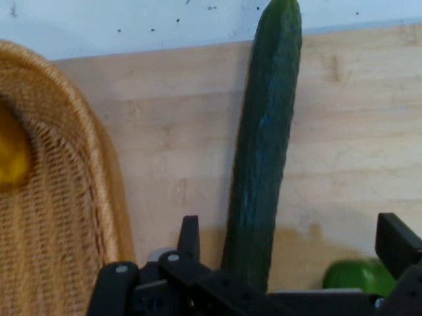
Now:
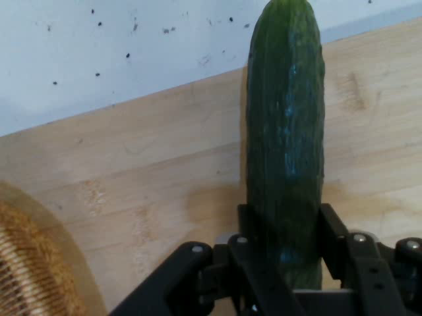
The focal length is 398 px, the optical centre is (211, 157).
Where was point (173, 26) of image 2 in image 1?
[215, 6]
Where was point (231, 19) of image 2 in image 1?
[258, 8]
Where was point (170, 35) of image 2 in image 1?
[212, 12]
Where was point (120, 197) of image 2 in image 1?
[153, 116]
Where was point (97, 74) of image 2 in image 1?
[152, 30]
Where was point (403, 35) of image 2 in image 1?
[374, 37]
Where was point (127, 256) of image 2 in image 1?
[149, 157]
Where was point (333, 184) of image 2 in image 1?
[308, 129]
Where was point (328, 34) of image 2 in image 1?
[324, 29]
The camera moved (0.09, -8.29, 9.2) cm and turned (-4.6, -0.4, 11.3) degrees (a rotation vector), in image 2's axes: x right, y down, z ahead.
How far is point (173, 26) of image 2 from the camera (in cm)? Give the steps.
In image 1: (215, 6)
Lens distortion: small
Corrected for the turn = (215, 6) rotated by (4.6, 0.4, -11.3) degrees = (184, -30)
Parallax in y = -30 - 26 = -56 px
Pixels from centre = -30 - 157 = -187 px
Depth = (focal length * move down - pixels from centre * move ahead) / parallax = (398 * (-8.29) - (-187) * 9.2) / (-56) = (-3299.42 - (-1720.4)) / (-56) = -1579.02 / (-56) = 28.2 cm
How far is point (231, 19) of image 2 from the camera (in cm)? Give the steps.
In image 1: (258, 8)
Lens distortion: small
Corrected for the turn = (258, 8) rotated by (4.6, 0.4, -11.3) degrees = (228, -36)
Parallax in y = -36 - 19 = -55 px
Pixels from centre = -36 - 157 = -193 px
Depth = (focal length * move down - pixels from centre * move ahead) / parallax = (398 * (-8.29) - (-193) * 9.2) / (-55) = (-3299.42 - (-1775.6)) / (-55) = -1523.82 / (-55) = 27.7 cm
